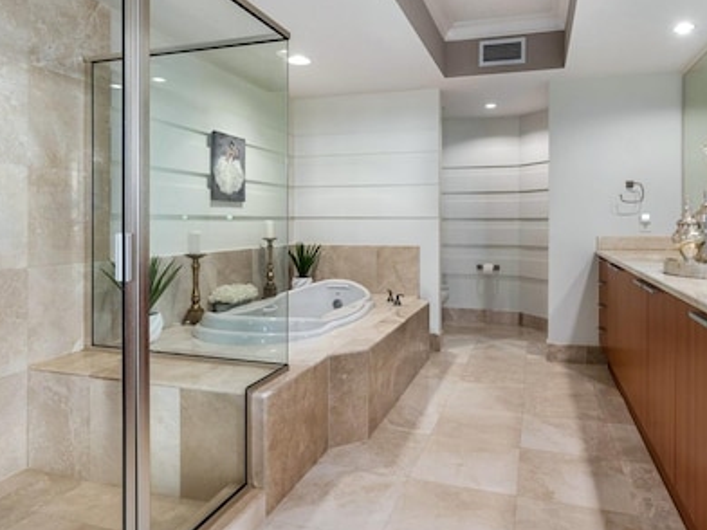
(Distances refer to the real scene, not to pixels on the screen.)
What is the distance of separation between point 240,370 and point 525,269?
12.0ft

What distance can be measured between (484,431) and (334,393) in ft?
2.78

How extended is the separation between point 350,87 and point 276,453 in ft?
9.86

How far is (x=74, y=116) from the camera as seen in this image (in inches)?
92.7

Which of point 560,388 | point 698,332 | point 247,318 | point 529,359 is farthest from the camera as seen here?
point 529,359

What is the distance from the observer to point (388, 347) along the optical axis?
2.89 meters

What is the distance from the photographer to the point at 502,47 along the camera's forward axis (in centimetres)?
339

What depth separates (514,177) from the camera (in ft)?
16.5

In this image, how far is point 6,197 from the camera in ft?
7.11

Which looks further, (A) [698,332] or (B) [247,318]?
(B) [247,318]

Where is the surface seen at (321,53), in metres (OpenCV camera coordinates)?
(-0.20, -1.46, 3.16)

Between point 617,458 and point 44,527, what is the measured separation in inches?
94.8

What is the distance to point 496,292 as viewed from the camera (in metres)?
5.25

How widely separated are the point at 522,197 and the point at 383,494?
12.6 ft

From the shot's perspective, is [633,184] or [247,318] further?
[633,184]

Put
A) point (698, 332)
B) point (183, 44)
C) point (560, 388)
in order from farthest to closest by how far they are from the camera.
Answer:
1. point (560, 388)
2. point (183, 44)
3. point (698, 332)

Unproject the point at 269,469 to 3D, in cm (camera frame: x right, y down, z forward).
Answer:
(-32, 80, 196)

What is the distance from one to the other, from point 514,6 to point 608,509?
305 cm

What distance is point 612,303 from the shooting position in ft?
10.4

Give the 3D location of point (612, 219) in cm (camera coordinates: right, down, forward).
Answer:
(211, -38, 365)

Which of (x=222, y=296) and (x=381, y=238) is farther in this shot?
(x=381, y=238)

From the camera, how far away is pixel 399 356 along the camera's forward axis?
3.11 meters

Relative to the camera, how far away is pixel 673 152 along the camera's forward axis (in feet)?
11.3
